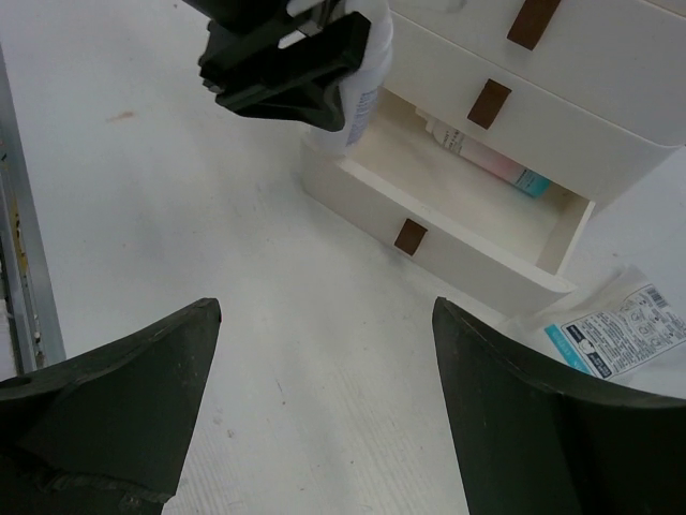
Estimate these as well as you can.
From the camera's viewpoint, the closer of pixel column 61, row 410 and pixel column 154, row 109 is pixel column 61, row 410.
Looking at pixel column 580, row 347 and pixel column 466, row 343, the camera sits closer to pixel column 466, row 343.
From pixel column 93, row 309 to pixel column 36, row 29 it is 38.2 cm.
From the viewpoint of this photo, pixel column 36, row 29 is 50.5 cm away.
